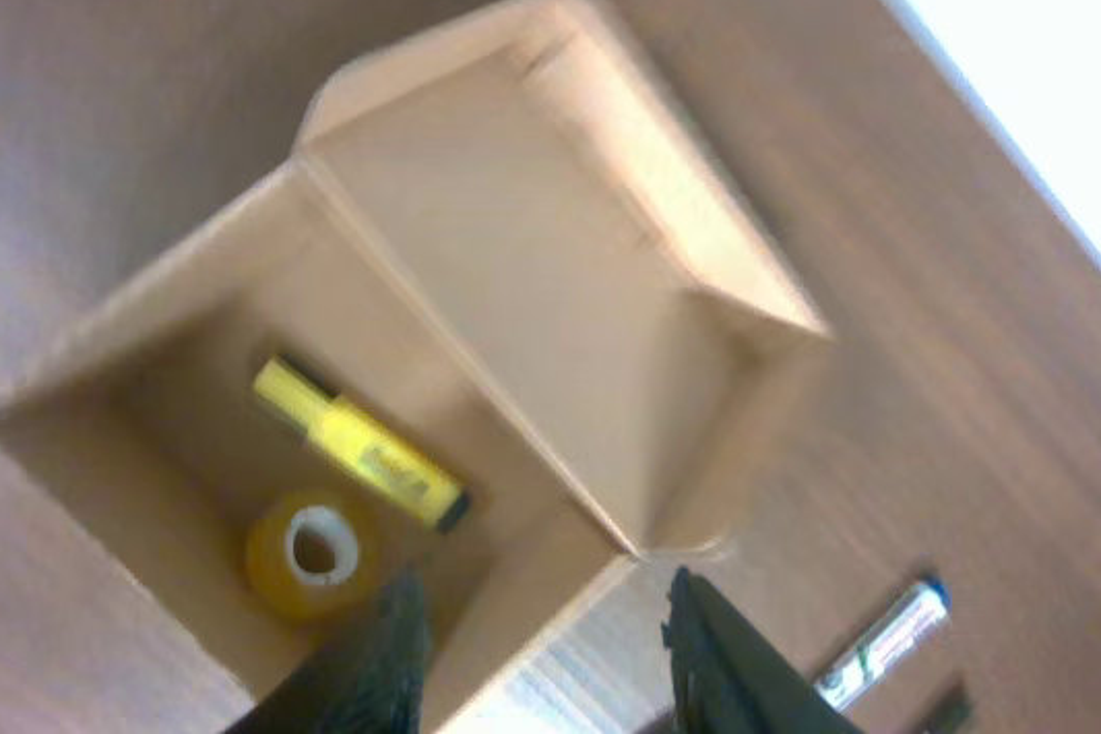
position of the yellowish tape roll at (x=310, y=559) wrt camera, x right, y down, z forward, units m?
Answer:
-0.110, 0.092, 0.307
